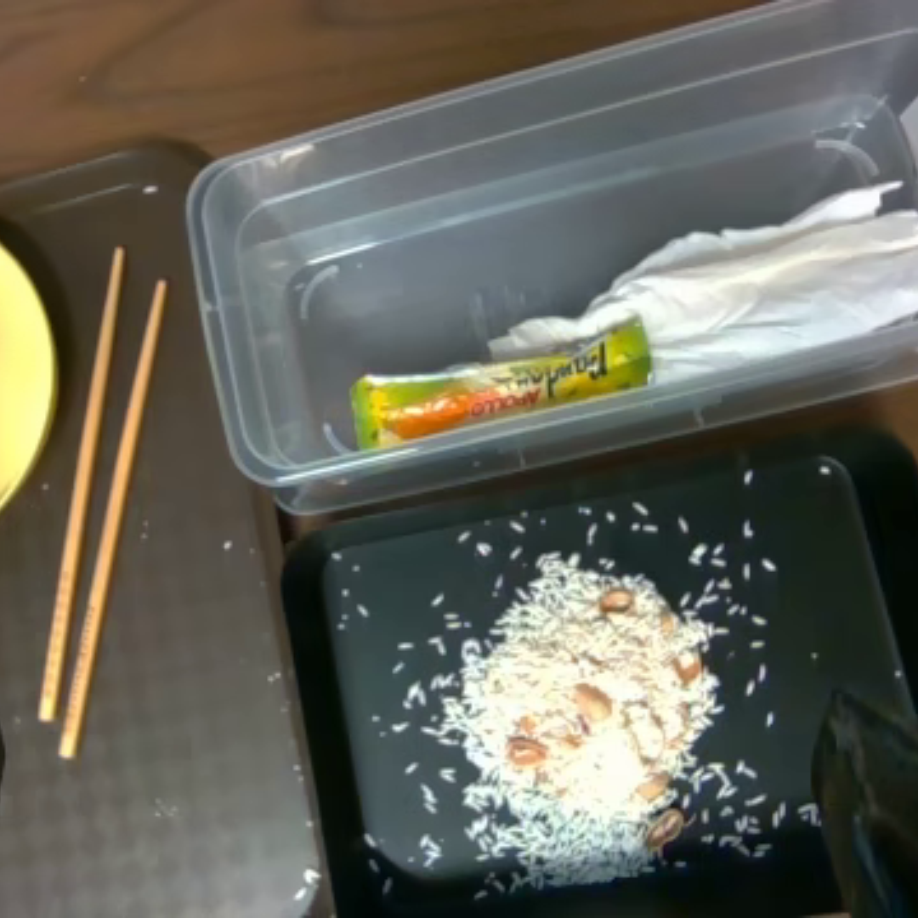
If the end effector wanted to touch the brown tray seen at (156, 827), how should it shift along each of its own axes? Answer: 11.4 centimetres left, 25.0 centimetres down and 20.8 centimetres forward
How far is the green-and-orange wrapper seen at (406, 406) in front of your fingers, counting only the direction they point? Answer: roughly 27.5 centimetres
how far do the fingers have to go forward to get to the black tray seen at (852, 600) Answer: roughly 23.2 centimetres
Determine if the black tray seen at (852, 600) is positioned left of the end effector. Reply YES or NO. Answer: NO
How far left/right must the TCP travel to sit in line with the green-and-orange wrapper? Answer: 0.3 centimetres right
